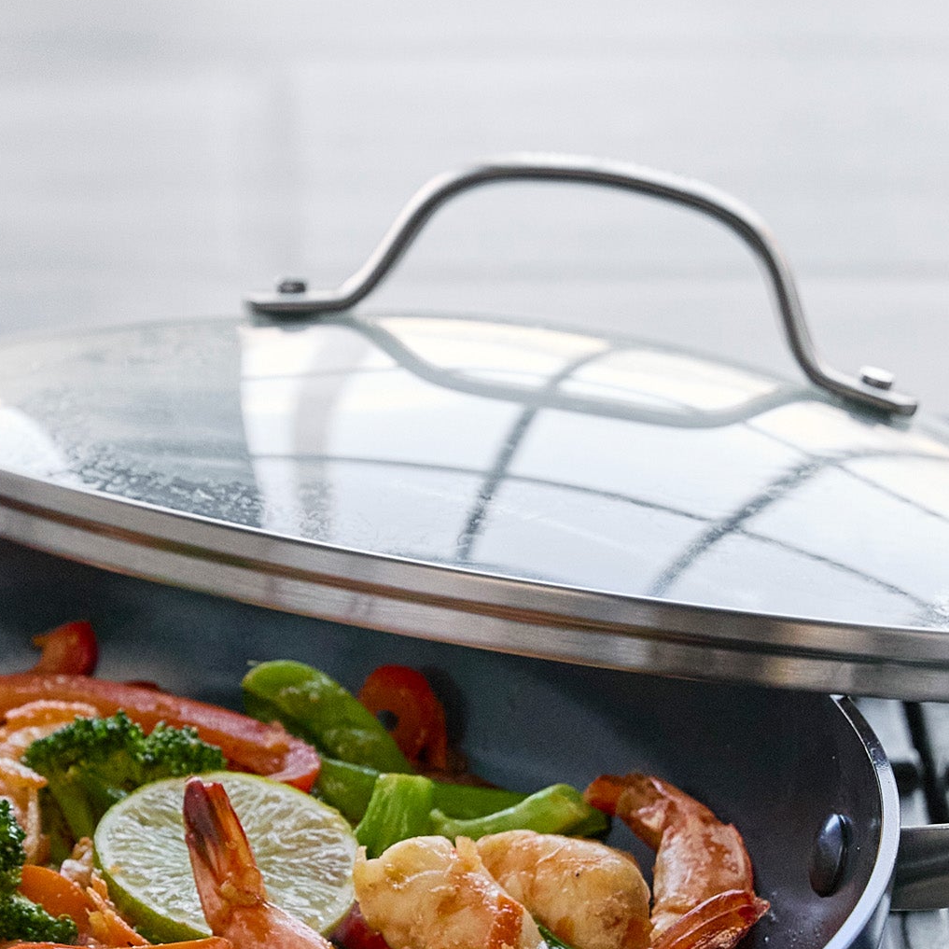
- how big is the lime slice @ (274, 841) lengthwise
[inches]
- 1.8 inches
